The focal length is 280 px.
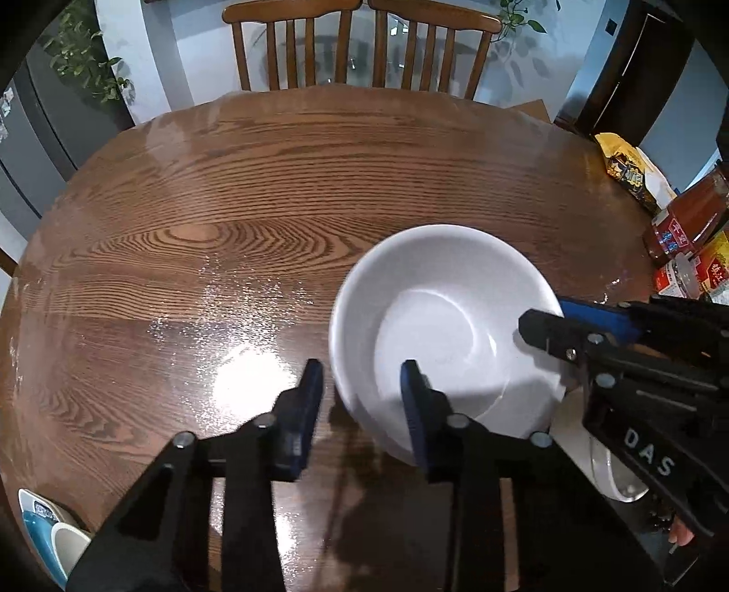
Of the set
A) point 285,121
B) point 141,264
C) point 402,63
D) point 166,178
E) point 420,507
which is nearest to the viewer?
point 420,507

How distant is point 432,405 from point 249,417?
0.339ft

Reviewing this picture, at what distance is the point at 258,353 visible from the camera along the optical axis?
0.15 meters

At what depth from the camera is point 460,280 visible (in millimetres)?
148

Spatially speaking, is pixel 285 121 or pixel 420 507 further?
pixel 285 121

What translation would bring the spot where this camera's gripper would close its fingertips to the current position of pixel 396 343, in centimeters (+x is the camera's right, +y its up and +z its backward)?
(1.7, 1.1, -1.5)

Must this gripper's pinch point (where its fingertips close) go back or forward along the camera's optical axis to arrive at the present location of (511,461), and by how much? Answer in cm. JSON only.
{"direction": "back", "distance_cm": 7.0}

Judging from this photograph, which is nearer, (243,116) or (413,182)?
(413,182)

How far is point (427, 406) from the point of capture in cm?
8.7

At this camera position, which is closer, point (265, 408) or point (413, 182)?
point (265, 408)

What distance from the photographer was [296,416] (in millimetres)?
83

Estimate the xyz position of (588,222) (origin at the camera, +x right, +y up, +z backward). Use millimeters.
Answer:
(242, 81, -224)

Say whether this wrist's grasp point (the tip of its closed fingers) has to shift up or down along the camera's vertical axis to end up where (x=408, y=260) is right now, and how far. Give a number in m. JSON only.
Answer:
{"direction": "up", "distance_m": 0.053}

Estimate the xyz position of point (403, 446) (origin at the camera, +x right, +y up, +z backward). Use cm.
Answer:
(1.6, -6.2, -10.4)

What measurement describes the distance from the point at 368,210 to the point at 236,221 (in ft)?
0.33

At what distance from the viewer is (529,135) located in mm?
286

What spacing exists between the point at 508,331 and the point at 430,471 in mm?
100

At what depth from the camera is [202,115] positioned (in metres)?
0.27

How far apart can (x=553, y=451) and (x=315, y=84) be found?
1.07 m

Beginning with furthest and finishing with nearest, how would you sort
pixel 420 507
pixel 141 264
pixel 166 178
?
pixel 166 178 > pixel 141 264 > pixel 420 507

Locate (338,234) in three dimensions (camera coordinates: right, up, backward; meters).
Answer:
(-0.019, 0.044, -0.190)

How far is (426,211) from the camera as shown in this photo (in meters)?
0.20

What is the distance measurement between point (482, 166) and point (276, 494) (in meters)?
0.31

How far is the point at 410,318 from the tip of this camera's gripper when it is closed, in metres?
0.04

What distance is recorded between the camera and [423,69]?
0.71 meters

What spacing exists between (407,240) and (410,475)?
124 millimetres

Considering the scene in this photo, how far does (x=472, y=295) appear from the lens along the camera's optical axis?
0.15 metres
